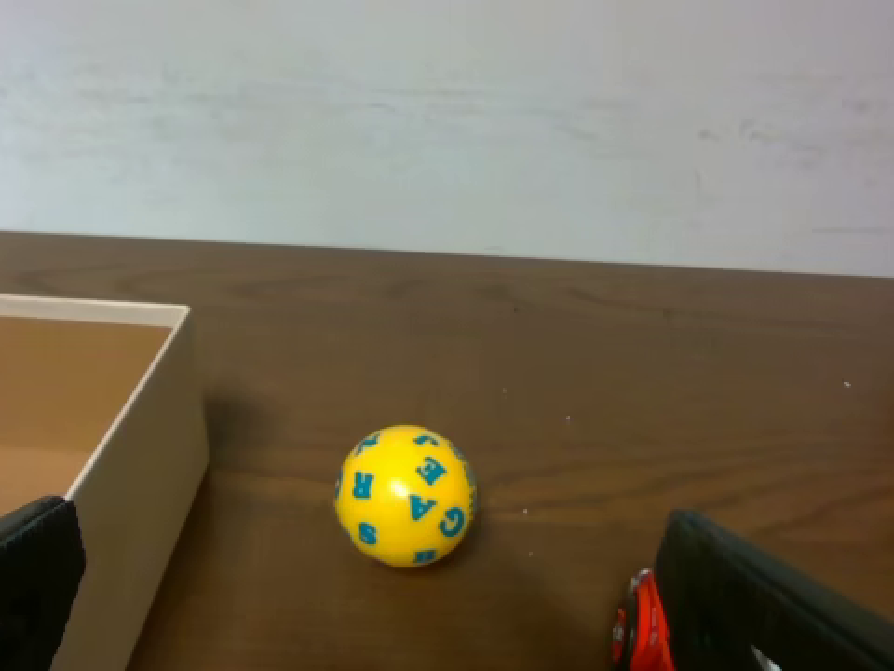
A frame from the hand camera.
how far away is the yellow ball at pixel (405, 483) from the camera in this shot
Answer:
25.8 centimeters
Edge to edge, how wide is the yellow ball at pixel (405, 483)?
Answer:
6.2 centimeters
